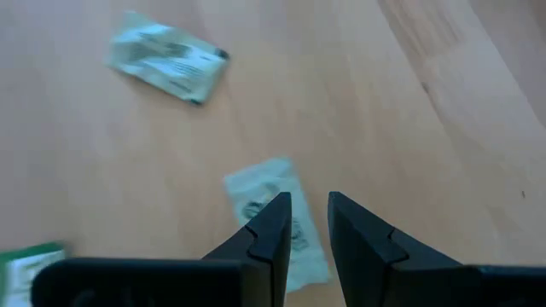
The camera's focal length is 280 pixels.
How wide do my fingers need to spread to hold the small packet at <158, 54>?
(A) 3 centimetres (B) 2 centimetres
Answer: A
